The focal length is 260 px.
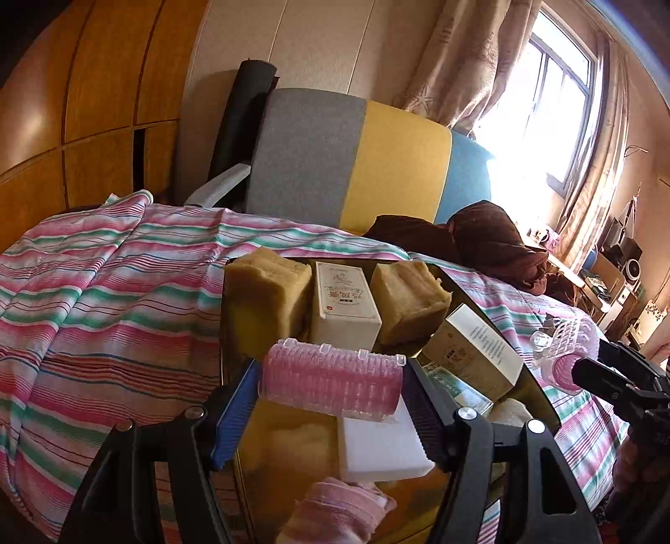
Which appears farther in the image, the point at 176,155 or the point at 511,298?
the point at 176,155

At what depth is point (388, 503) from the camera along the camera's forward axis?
116mm

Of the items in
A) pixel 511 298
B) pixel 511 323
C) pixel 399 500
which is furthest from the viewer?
pixel 511 298

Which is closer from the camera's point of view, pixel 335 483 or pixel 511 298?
pixel 335 483

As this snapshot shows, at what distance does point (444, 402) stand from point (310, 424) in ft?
0.44

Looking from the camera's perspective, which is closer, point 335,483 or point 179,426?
point 179,426

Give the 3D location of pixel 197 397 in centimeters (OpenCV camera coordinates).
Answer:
(-10.7, 8.5, 17.6)

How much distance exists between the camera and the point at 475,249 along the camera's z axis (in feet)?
1.73

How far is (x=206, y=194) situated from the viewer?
0.56 m

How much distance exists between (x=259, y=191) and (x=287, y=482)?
37.46 inches

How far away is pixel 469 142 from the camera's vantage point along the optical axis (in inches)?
34.13

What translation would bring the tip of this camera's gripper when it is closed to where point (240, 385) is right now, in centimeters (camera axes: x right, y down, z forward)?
(-3.5, 0.2, -3.7)

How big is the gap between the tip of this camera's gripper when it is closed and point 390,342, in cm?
13.7

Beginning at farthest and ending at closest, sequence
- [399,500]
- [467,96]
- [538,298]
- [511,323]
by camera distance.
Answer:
[467,96] > [538,298] > [511,323] > [399,500]

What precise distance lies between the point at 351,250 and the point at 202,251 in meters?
0.23

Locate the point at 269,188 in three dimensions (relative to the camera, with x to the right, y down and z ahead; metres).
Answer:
(-0.227, -0.393, 0.901)

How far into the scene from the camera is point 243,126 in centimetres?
83.9

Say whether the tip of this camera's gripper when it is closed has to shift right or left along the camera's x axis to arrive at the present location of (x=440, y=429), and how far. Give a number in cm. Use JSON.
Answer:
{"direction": "right", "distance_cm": 3.6}

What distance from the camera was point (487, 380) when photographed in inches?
7.77

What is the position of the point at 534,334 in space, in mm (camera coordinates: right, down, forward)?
(373, 76, 355)

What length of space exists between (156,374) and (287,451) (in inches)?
5.00

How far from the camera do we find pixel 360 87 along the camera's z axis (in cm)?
90.4

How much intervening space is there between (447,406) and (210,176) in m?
1.15

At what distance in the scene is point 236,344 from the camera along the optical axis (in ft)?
0.68

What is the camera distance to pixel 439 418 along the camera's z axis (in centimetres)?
7.2

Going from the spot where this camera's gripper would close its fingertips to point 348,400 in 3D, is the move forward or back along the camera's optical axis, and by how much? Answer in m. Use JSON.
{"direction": "back", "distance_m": 0.022}

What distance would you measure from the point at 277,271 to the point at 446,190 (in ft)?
3.20
